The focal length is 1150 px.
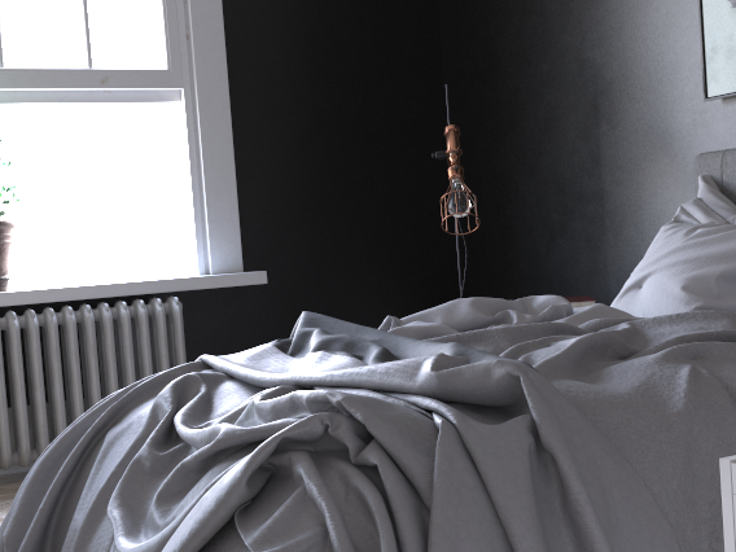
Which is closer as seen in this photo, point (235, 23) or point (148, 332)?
point (148, 332)

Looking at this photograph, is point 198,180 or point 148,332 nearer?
point 148,332

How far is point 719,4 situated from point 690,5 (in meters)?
0.25

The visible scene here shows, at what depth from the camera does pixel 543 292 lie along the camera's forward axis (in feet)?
20.0

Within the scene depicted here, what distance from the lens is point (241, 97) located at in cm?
638

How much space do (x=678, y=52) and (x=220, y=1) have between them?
2492mm

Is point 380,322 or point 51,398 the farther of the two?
point 380,322

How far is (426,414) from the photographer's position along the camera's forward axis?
233cm

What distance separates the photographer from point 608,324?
11.4 ft

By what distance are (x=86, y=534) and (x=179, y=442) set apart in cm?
37

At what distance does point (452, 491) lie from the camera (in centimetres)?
210

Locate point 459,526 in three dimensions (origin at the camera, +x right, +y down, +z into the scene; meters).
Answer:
(0.17, 0.45, 2.06)

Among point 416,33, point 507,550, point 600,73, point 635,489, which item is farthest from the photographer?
point 416,33

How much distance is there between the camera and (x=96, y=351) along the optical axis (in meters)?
5.66

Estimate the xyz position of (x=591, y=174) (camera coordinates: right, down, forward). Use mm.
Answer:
(1106, -503, 5641)

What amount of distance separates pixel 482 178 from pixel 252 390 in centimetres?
373

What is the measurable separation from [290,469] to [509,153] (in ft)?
14.1

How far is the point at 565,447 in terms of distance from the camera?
85.6 inches

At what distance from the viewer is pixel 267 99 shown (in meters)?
6.44

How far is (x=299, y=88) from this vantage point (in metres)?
6.52

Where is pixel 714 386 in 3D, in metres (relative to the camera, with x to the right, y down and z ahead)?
(0.81, 0.26, 2.63)

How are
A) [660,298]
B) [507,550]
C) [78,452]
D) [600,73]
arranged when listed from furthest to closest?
[600,73] > [660,298] > [78,452] > [507,550]

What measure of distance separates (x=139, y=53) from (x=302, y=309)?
164cm
